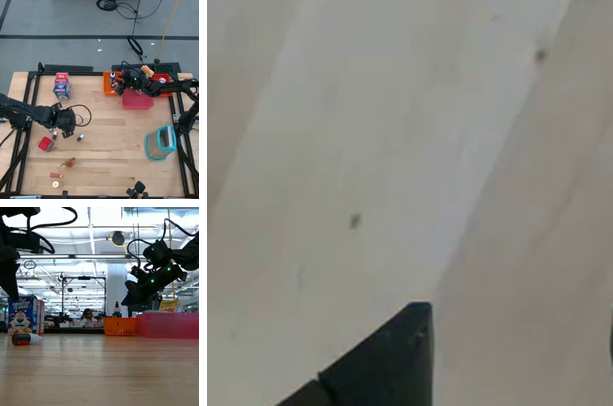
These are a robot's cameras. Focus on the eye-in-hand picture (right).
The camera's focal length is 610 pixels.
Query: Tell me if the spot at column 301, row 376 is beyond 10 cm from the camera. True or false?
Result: true
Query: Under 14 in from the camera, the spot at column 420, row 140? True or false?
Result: true
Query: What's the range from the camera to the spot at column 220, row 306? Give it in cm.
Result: ~23.1 cm
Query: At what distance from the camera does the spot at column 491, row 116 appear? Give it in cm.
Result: ~20.0 cm
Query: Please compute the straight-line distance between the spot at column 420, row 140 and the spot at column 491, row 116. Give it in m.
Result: ~0.026 m
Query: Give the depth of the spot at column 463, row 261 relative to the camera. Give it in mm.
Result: ~200 mm
